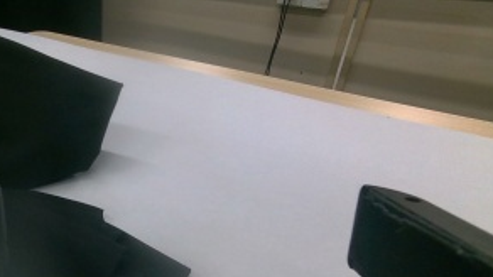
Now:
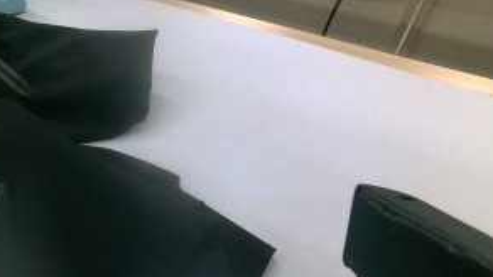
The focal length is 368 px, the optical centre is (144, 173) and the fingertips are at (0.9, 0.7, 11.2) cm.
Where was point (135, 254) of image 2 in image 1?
out of view
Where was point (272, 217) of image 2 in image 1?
[191, 240]
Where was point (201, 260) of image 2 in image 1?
out of view
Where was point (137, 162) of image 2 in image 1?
[60, 201]
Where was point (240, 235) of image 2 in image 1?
[157, 259]
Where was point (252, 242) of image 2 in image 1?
[168, 264]
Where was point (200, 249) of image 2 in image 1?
[119, 274]
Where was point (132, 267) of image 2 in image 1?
out of view
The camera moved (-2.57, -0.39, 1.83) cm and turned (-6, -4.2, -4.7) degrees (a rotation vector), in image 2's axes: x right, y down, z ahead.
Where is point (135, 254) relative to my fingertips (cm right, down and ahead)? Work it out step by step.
In image 1: out of view, so can't triangulate
Depth by eye: about 15.0 cm
Right of the camera = (x - centre x) * depth / focal length = (135 - 144) * 15.0 / 368 = -0.4 cm
Down from the camera = (y - centre y) * depth / focal length = (254 - 173) * 15.0 / 368 = 3.3 cm
From the fingertips = (right, down, depth) - fingertips = (-0.4, 3.3, 15.0) - (0.9, 0.7, 11.2) = (-1.3, 2.6, 3.8) cm
Would closing now pinch that exact spot? no
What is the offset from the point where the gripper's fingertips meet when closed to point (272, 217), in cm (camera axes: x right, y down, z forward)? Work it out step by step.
In image 1: (191, 240)
Lens distortion: small
Without the rotation = (191, 240) rotated by (6, 4.2, 4.7) degrees = (214, 206)
Disparity in x = 214 - 272 = -58 px
Pixels from centre = 214 - 144 = 70 px
Depth = (focal length * move right - pixels from centre * move ahead) / disparity = (368 * (-2.57) - 70 * 1.83) / (-58) = (-945.76 - 128.1) / (-58) = -1073.86 / (-58) = 18.5 cm
Right of the camera = (x - centre x) * depth / focal length = (272 - 144) * 18.5 / 368 = 6.4 cm
Down from the camera = (y - centre y) * depth / focal length = (217 - 173) * 18.5 / 368 = 2.2 cm
From the fingertips = (right, down, depth) - fingertips = (6.4, 2.2, 18.5) - (0.9, 0.7, 11.2) = (5.5, 1.5, 7.3) cm
Would closing now pinch that exact spot? no
